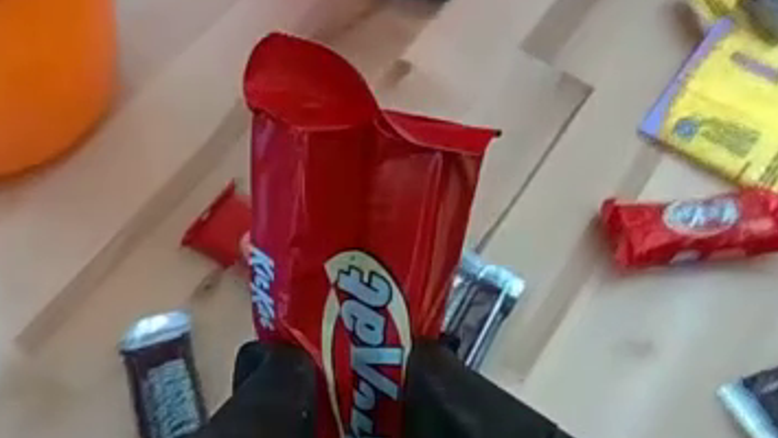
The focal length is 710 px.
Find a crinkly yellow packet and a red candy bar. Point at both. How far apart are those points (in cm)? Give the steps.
Crinkly yellow packet: at (748, 110), depth ~ 33.8 cm
Red candy bar: at (748, 224), depth ~ 30.4 cm
Offset across the image ~ 6.0 cm
Depth offset = 33.8 - 30.4 = 3.4 cm
Total distance = sqrt(offset across the image**2 + depth offset**2) = sqrt(6.0**2 + 3.4**2) = 6.9 cm
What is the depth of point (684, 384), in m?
0.286
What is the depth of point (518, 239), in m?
0.314
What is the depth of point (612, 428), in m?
0.278
